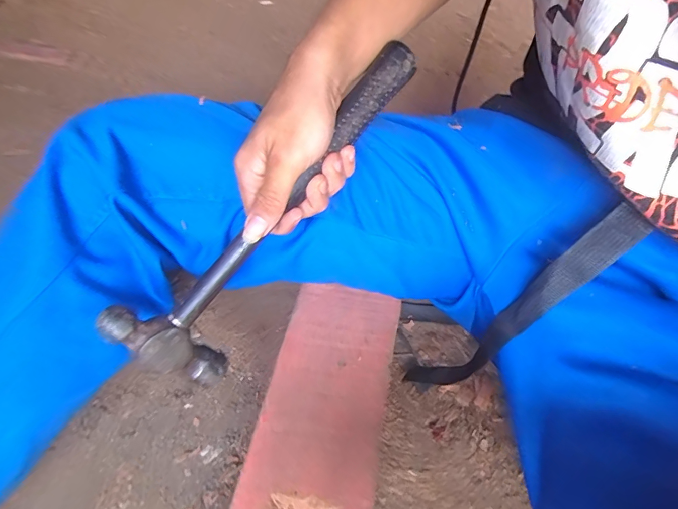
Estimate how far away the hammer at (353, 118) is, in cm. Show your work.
Opposite edges: (109, 342), (414, 56)
Physical span across the view ≈ 31.7 cm
Span in pixels = √((414 - 109)² + (342 - 56)²) = 418 px
Focal length ≈ 400 px
Distance = focal length × physical span / span in pixels = 400 × 31.7 / 418 = 30.3 cm
